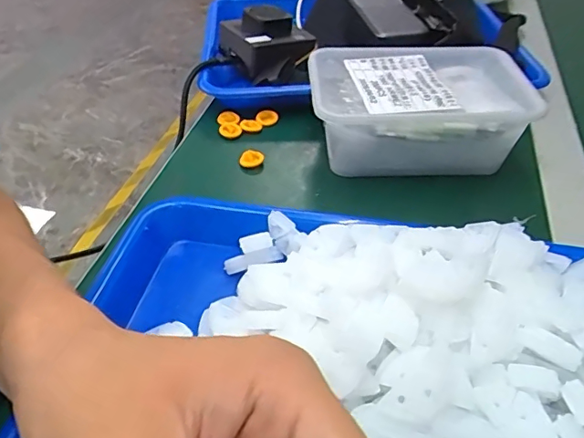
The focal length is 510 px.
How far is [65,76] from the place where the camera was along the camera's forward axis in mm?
1924

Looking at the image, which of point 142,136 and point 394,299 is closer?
point 394,299

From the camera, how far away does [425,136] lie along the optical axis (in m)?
0.380

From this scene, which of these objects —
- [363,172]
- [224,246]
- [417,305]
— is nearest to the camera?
[417,305]

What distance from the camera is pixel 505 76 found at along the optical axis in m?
0.408

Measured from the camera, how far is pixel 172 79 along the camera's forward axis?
6.138ft

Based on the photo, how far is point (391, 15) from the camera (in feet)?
1.738

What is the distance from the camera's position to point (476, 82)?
1.364ft

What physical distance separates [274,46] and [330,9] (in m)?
0.194

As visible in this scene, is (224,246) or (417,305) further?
(224,246)

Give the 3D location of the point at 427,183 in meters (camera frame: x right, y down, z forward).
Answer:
(0.110, -0.029, 0.417)

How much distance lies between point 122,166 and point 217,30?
3.524 feet

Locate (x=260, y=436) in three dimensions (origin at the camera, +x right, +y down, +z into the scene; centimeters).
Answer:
(-0.8, 5.7, 13.5)

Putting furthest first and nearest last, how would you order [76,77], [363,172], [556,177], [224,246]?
[76,77] > [556,177] > [363,172] > [224,246]

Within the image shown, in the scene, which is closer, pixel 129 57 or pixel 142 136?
pixel 142 136

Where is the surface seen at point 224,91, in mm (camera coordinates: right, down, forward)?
(-60, -113, 455)

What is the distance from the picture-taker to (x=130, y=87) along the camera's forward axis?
73.34 inches

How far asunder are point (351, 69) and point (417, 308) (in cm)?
24.5

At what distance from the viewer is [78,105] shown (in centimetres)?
174.5

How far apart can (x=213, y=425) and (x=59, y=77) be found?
2.066 meters

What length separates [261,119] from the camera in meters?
0.470

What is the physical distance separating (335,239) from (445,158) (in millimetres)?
154

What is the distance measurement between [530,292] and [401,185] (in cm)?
18.3
